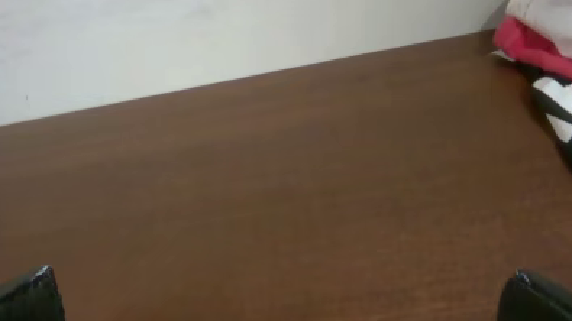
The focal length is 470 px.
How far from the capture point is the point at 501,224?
1.080 feet

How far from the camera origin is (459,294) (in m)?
0.291

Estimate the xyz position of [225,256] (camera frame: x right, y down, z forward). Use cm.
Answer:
(-4.5, 7.0, 35.5)

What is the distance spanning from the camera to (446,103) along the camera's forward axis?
473mm

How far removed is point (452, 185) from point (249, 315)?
18.3 centimetres

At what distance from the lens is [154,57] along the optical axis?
0.607 m

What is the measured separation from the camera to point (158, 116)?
0.578m

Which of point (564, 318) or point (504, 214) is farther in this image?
point (504, 214)

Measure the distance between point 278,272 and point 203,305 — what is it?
0.180 feet

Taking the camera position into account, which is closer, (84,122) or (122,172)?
(122,172)

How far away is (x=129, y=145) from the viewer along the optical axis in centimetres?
52.8

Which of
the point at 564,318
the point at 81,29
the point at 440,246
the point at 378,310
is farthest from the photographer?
the point at 81,29

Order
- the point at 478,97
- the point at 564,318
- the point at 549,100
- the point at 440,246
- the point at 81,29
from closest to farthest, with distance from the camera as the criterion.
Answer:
the point at 564,318 → the point at 440,246 → the point at 549,100 → the point at 478,97 → the point at 81,29

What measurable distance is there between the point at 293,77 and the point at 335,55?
6.9 centimetres

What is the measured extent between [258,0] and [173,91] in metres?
0.170

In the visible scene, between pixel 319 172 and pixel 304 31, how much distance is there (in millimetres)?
255

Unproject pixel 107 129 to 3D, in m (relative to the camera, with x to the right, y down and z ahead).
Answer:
(-0.220, -0.039, 0.574)

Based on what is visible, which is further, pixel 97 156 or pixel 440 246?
pixel 97 156

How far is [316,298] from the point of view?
1.012 feet

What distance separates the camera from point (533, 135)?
0.403 m

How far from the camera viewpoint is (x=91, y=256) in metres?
0.384

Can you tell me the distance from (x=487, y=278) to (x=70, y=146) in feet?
1.528

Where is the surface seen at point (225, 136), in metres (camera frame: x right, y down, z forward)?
(-0.065, -0.026, 0.505)
